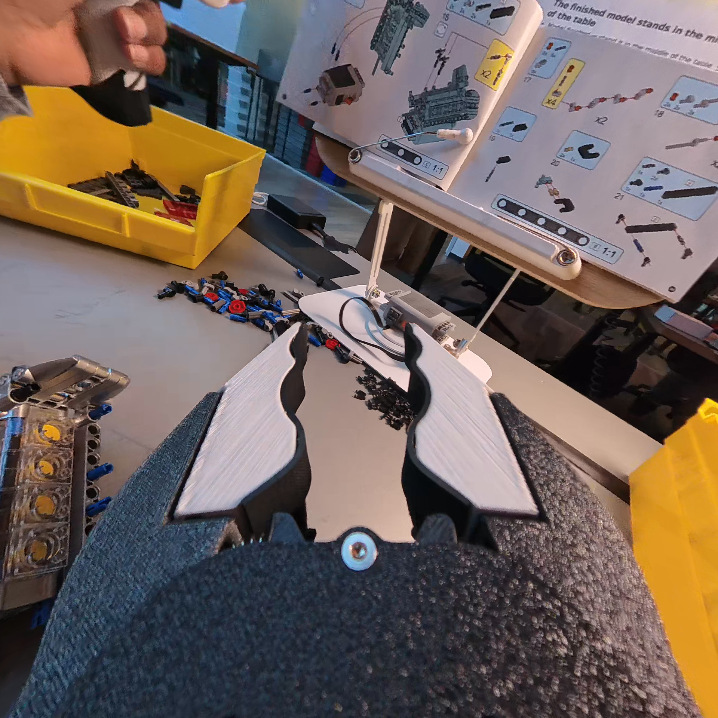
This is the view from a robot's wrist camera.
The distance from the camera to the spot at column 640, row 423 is 1.87 metres.
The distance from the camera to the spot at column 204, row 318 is 0.28 metres.
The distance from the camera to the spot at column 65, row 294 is 0.25 metres.
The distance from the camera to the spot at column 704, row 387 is 1.32 metres.
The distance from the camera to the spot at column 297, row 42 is 0.25 metres.
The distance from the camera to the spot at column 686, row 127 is 0.19 metres.
